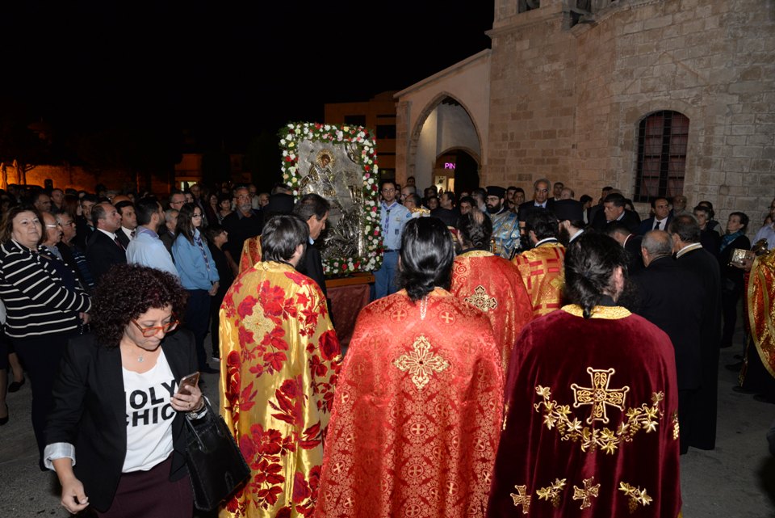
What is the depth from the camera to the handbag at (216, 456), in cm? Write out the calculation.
Edges: (207, 400), (226, 502)
Real size across the view ≈ 34.9 cm
Apparent size = √((226 - 207)² + (502 - 400)²) = 104 px
Focal length ≈ 520 px
Distance from the camera = focal length · real size / apparent size = 520 · 34.9 / 104 = 174.5 cm
